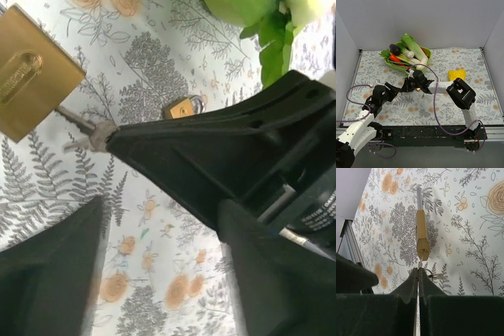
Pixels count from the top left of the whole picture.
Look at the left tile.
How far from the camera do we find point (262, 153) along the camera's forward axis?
0.19 metres

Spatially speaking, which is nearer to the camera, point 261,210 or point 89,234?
point 89,234

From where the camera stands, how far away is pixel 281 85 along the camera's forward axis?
0.20 metres

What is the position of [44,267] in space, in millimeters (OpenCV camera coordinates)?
(-28, 22, 74)

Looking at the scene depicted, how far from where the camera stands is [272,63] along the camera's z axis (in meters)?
0.26

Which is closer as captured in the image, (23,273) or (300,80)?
(23,273)

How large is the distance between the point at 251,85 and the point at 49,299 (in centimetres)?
41.7

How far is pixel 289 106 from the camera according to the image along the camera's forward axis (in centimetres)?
17.4

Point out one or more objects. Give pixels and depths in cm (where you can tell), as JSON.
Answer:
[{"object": "key", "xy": [72, 119]}, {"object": "counter", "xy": [156, 289], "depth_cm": 35.2}, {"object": "small brass padlock", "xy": [180, 108], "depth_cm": 31.6}, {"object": "larger brass padlock", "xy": [13, 83], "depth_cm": 15.5}]

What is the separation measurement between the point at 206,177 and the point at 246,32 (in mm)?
141

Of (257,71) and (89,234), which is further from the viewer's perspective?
(257,71)

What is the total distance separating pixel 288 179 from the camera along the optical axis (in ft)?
0.59

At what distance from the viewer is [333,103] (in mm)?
165

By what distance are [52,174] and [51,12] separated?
109mm

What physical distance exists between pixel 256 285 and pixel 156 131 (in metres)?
0.11

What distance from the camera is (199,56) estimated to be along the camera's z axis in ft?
1.12

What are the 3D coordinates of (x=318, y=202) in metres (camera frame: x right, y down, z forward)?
(0.087, 0.020, 0.189)

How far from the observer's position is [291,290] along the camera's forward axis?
6.4cm
